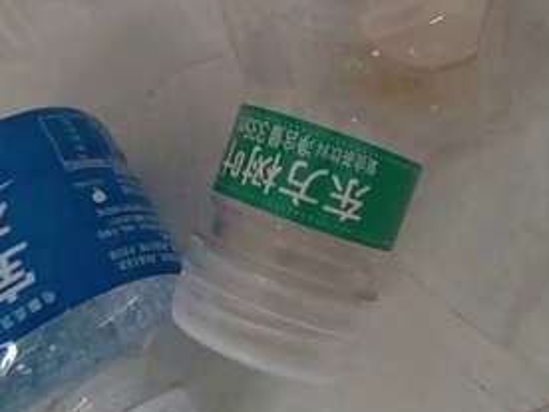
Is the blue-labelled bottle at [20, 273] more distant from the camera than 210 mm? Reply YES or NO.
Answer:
NO
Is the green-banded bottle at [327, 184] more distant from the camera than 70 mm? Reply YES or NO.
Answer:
YES
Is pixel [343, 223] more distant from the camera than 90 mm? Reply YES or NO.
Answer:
YES
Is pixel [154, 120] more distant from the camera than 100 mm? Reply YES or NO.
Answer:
YES
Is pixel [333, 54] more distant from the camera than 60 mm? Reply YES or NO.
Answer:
YES
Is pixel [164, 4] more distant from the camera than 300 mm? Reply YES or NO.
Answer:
NO
